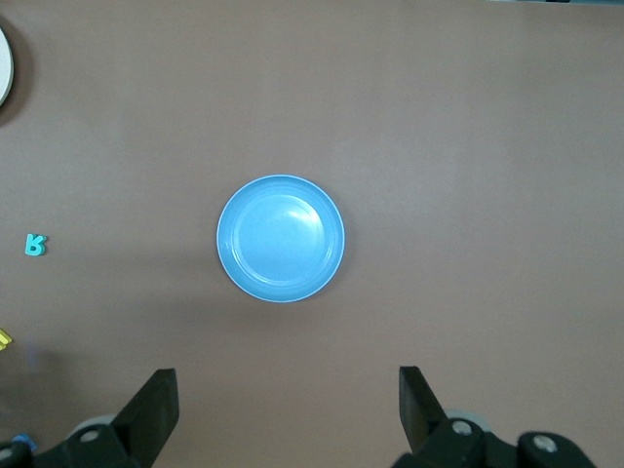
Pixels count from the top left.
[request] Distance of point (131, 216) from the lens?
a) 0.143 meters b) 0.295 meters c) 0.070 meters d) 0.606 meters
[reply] d)
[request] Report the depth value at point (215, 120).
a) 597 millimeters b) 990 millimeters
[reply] a)
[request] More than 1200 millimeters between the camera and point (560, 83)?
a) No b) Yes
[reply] a)
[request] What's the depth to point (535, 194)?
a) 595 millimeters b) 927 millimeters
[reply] a)
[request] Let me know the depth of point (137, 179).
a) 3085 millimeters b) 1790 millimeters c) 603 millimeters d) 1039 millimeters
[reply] c)
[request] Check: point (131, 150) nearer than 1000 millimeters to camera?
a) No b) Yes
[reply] b)
